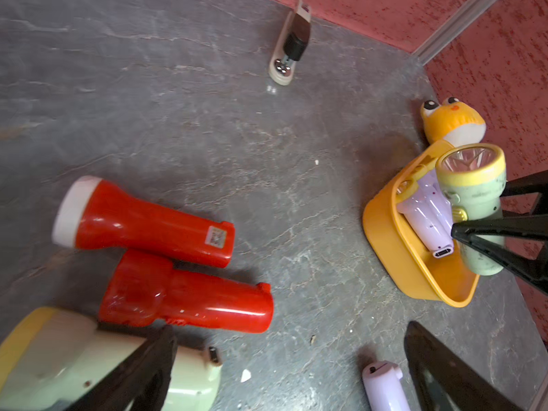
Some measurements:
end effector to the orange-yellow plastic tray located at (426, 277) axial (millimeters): 136
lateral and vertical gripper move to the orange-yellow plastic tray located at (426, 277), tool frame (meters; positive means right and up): 0.154, -0.100
